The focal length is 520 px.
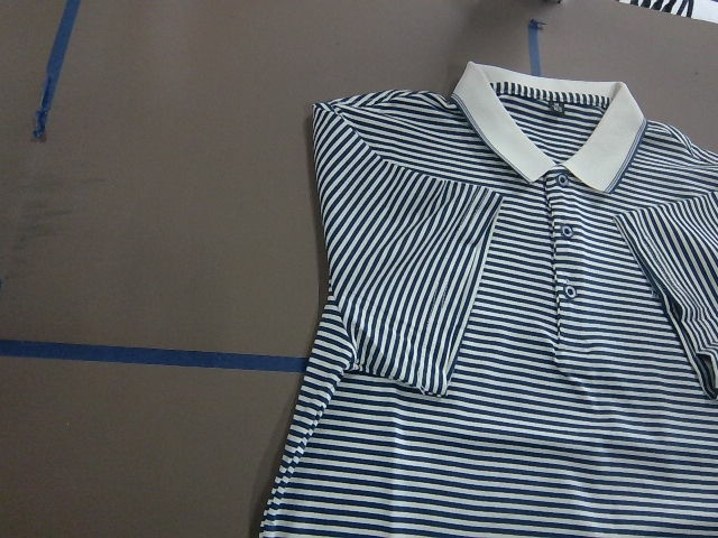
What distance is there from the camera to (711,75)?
0.536 meters

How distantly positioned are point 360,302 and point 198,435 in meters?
0.136

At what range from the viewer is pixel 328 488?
32.4cm

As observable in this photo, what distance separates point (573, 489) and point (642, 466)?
5.7cm

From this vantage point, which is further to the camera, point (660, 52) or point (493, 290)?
point (660, 52)

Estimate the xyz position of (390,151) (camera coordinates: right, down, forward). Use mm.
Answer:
(25, -98, 423)

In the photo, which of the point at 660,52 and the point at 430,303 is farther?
the point at 660,52

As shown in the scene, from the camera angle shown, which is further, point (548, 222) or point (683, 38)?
point (683, 38)

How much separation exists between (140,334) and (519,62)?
406mm

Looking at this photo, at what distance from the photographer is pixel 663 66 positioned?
0.526m

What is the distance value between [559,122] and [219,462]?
15.66 inches

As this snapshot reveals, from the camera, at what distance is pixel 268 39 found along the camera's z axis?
436 millimetres

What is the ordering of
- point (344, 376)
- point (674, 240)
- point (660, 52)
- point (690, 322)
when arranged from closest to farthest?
point (344, 376) → point (690, 322) → point (674, 240) → point (660, 52)

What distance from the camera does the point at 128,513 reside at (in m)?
0.299

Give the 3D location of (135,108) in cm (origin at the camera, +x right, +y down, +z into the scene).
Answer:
(-16.7, -12.2, 38.9)

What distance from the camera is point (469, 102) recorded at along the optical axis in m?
0.443

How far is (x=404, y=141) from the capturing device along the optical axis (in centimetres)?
42.8

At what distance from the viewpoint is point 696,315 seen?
1.373ft

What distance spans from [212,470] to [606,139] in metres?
0.419

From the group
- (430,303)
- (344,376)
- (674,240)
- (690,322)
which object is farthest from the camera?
(674,240)

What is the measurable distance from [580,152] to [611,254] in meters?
0.096

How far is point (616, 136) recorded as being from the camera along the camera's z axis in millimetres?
469

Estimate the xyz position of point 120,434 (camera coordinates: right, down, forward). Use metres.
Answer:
(-0.143, 0.097, 0.312)
